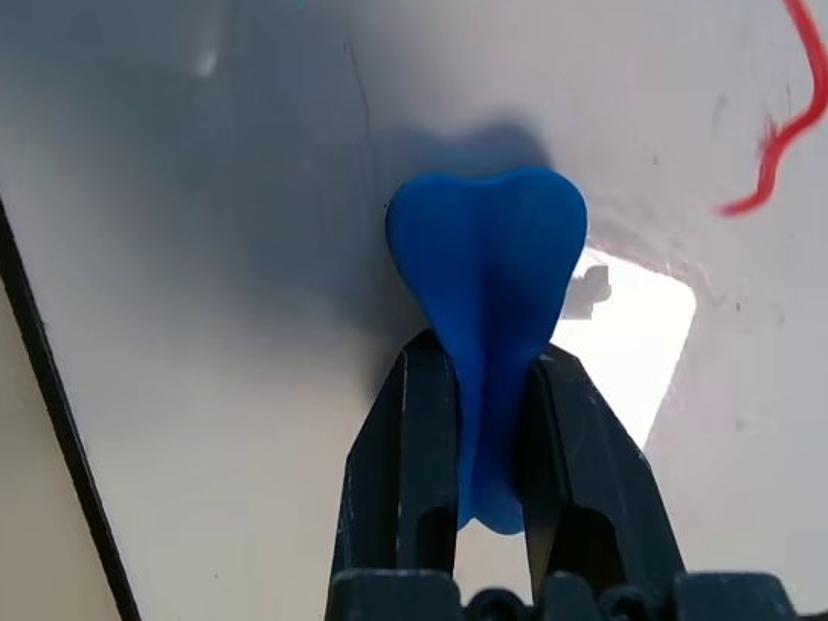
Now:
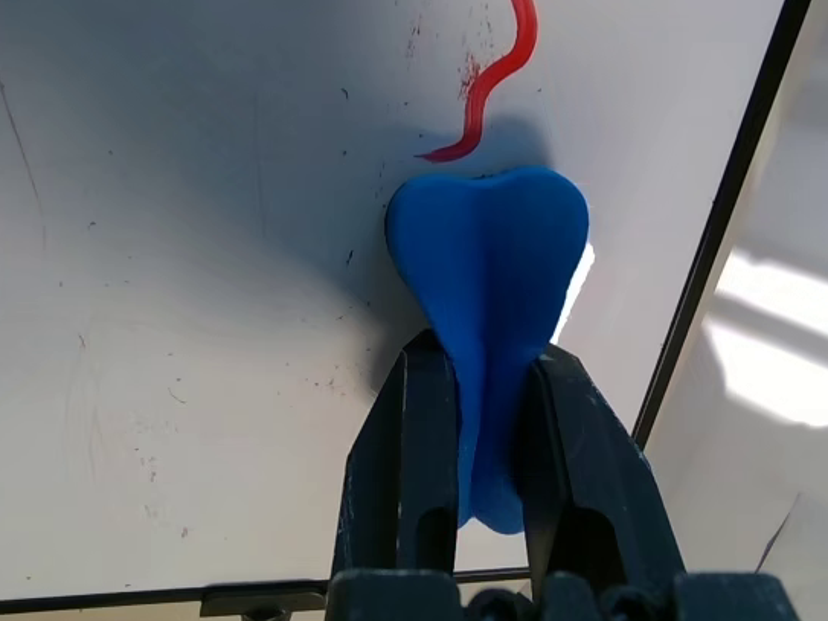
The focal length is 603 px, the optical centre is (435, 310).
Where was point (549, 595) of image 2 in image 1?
on the gripper
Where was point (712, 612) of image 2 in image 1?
on the gripper
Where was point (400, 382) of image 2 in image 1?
on the gripper
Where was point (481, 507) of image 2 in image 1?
on the gripper
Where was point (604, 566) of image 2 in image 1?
on the gripper
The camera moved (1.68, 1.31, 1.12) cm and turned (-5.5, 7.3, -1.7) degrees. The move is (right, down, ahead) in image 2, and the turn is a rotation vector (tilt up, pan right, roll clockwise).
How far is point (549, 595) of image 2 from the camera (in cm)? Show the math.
Same point in image 1: it moves with the camera, so can't triangulate
Depth ≈ 6.2 cm
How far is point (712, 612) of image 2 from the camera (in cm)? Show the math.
Same point in image 1: it moves with the camera, so can't triangulate
Depth ≈ 6.2 cm
